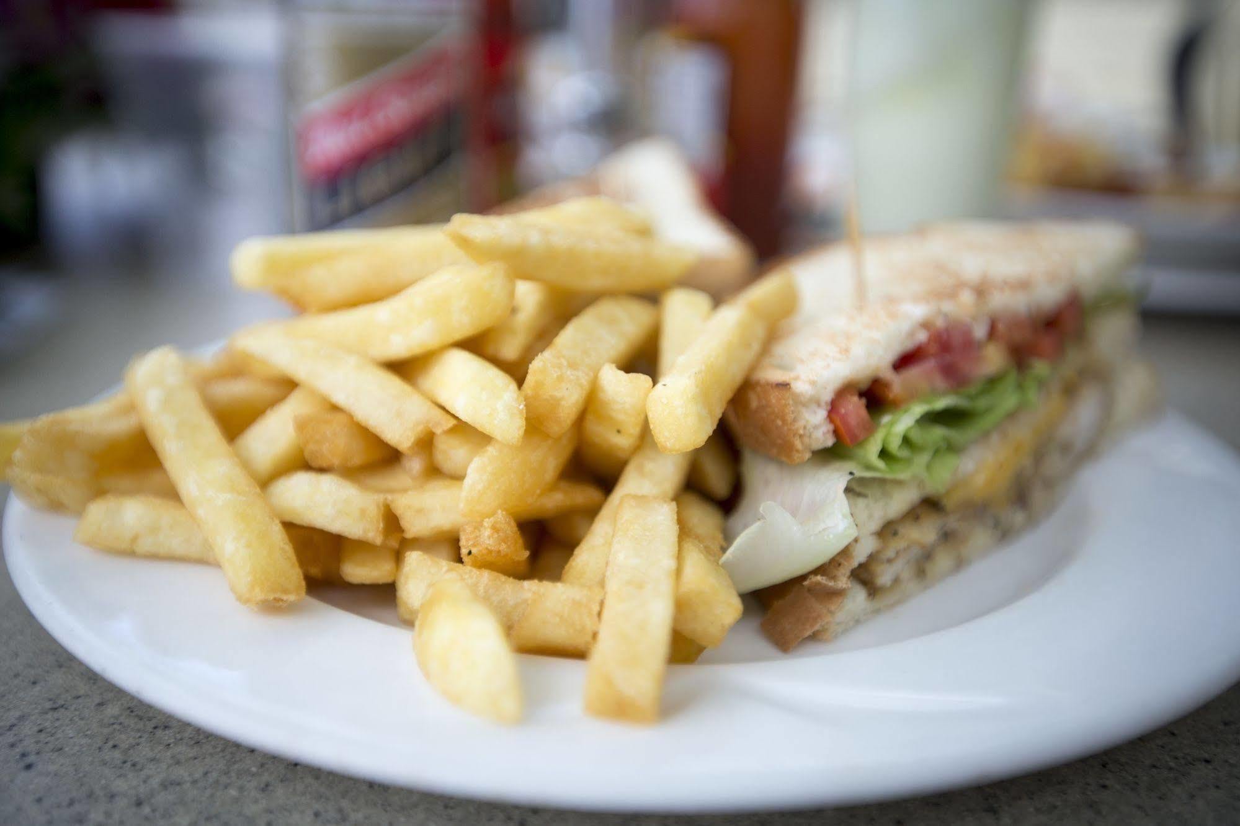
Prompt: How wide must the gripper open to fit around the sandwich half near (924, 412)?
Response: 7.3 cm

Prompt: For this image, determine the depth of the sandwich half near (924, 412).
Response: 25.3 cm

